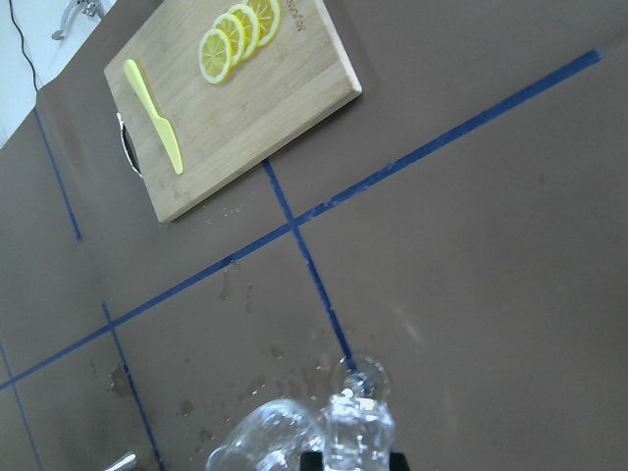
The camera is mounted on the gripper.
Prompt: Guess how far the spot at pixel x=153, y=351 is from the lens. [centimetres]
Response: 67.2 cm

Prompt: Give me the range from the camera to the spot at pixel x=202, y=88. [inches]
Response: 21.4 in

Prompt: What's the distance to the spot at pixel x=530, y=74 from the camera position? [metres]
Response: 0.373 m

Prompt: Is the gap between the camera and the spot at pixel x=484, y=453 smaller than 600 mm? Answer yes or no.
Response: yes

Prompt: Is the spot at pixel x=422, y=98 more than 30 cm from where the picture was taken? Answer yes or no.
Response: yes

